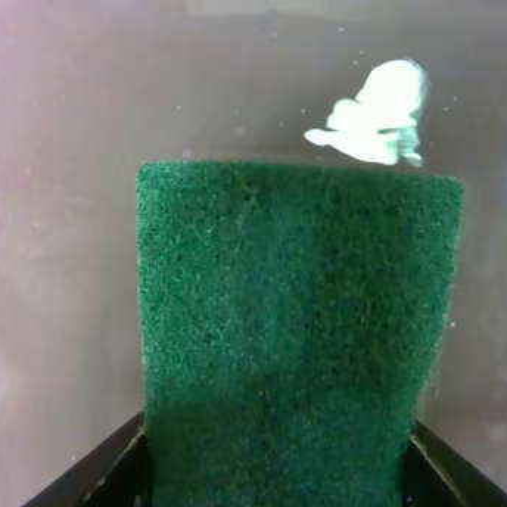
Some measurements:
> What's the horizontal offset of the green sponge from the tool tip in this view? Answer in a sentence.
The TCP must translate sideways to align with the green sponge, by 4 mm to the right.
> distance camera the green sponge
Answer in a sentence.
From where the picture was taken, the green sponge is about 78 mm away.
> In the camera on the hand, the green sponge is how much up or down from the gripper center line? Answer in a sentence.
The TCP, moving up or down in the tool frame to center on the green sponge, needs to go 40 mm up.
